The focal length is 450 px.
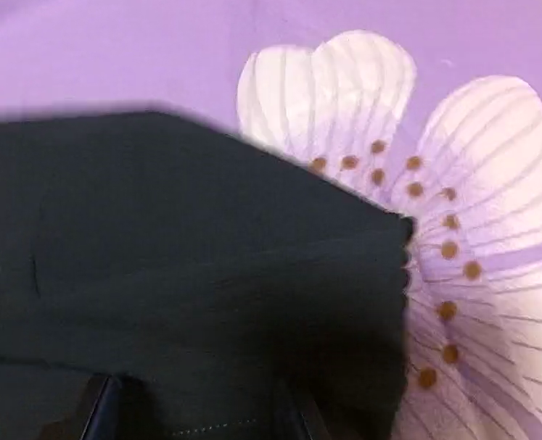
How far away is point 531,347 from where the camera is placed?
0.099 m

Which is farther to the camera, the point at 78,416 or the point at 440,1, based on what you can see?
the point at 440,1

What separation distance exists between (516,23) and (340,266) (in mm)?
164

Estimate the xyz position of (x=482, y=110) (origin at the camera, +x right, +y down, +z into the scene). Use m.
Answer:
(0.079, -0.041, 0.149)

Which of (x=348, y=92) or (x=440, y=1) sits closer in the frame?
(x=348, y=92)

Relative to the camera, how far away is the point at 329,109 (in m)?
0.162

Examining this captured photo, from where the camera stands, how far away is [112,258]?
12.8 centimetres

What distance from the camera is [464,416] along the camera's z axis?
3.66 inches

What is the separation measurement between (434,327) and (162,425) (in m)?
0.075

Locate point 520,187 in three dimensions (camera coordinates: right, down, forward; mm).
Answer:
(80, -12, 128)

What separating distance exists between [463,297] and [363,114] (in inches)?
3.01

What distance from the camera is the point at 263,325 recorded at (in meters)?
0.114

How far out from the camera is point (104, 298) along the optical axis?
0.121 metres

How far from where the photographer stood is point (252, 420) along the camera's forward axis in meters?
0.105

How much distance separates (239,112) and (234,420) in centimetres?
11.2

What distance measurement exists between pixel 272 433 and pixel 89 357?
56mm

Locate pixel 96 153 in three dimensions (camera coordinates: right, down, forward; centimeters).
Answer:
(-6.2, -2.5, 15.2)

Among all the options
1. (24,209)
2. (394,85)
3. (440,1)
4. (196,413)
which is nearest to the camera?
(196,413)

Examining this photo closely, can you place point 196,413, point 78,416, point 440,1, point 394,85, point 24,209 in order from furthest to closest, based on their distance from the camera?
point 440,1
point 394,85
point 24,209
point 196,413
point 78,416

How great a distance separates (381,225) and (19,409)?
11.9cm

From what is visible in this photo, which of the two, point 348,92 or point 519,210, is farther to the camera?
point 348,92

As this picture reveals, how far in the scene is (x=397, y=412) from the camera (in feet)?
0.321

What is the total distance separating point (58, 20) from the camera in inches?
10.45
